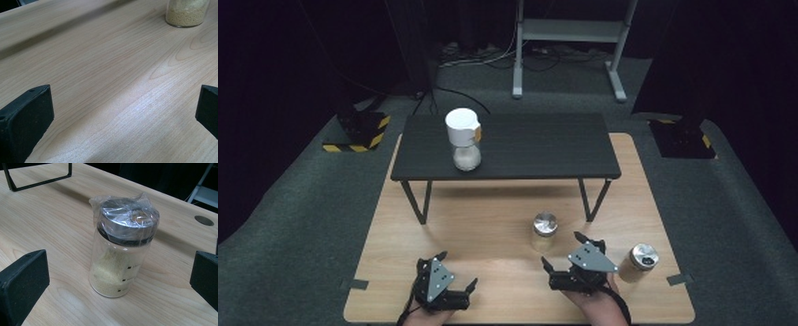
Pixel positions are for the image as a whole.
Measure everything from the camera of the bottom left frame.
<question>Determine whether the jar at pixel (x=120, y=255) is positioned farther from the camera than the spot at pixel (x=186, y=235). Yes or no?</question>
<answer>No</answer>
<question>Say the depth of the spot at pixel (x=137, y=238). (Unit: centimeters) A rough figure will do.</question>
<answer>12 cm</answer>
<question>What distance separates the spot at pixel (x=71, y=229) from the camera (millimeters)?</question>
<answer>273 mm</answer>
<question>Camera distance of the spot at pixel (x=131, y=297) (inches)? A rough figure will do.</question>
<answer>7 in</answer>
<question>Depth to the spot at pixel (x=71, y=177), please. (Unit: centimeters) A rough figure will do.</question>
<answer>47 cm</answer>
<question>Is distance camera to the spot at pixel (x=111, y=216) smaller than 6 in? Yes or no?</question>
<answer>Yes</answer>
